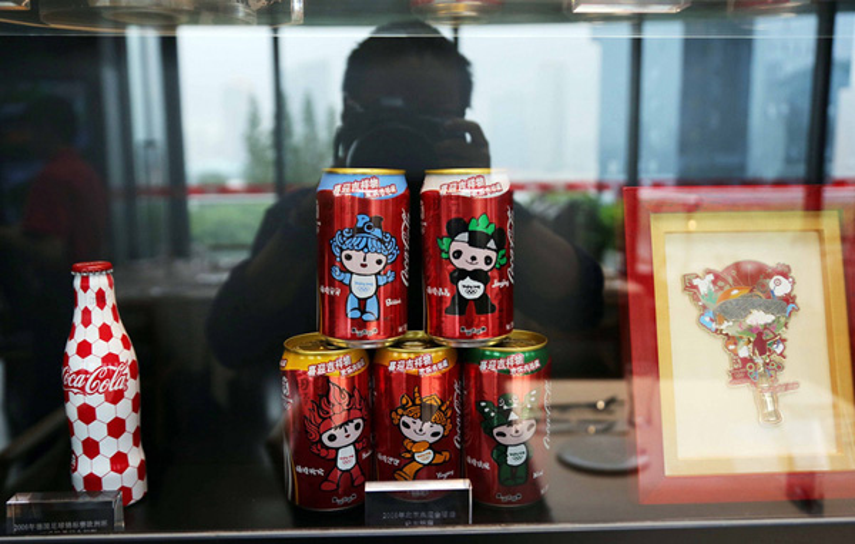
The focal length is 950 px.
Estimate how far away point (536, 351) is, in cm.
66.1
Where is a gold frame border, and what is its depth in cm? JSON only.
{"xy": [832, 326], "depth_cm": 69.6}
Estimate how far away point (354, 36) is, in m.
0.75
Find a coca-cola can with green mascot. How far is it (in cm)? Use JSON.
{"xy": [508, 420], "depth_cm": 65.9}
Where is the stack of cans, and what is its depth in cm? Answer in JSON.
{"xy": [415, 372], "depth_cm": 65.1}
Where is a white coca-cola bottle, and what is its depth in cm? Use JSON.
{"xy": [103, 389], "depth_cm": 65.5}
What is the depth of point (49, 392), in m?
0.77
